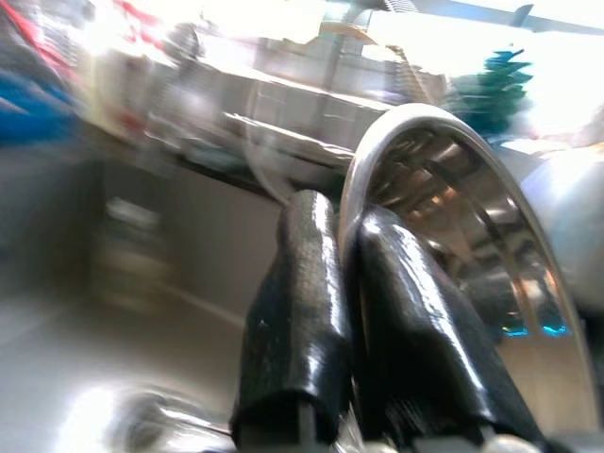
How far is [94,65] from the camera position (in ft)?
1.886

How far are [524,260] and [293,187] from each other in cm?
36.1

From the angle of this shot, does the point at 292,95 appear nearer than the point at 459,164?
No

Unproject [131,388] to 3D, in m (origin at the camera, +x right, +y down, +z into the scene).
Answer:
(-0.210, 0.207, 0.458)

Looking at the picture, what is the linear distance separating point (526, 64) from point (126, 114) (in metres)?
0.509

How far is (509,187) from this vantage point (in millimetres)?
165

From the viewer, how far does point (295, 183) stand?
20.10 inches

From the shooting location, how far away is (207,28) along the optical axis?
0.544 meters

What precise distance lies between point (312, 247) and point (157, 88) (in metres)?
0.561

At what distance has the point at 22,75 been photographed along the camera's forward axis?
54.2 centimetres

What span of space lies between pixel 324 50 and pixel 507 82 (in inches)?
9.71

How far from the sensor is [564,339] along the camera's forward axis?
0.165 m

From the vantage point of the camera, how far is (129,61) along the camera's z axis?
53.1 cm

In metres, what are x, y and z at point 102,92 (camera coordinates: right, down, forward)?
(-0.304, -0.193, 0.567)

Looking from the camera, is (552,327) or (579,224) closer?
(552,327)

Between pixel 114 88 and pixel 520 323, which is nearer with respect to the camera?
pixel 520 323

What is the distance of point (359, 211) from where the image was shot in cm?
8.8

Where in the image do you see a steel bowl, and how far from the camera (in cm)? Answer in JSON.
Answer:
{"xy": [452, 202], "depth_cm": 16.5}
